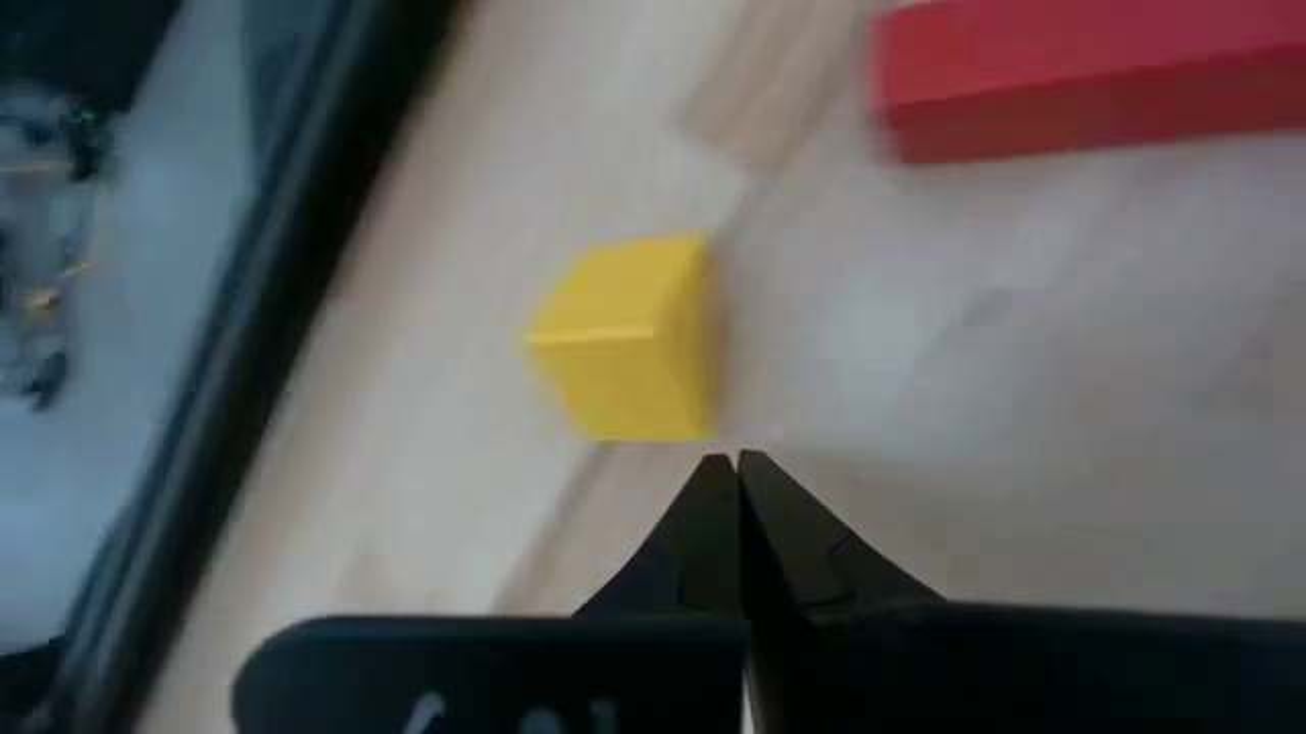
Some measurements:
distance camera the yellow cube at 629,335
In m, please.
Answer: Approx. 0.121 m.
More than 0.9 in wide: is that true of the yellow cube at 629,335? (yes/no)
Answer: Yes.
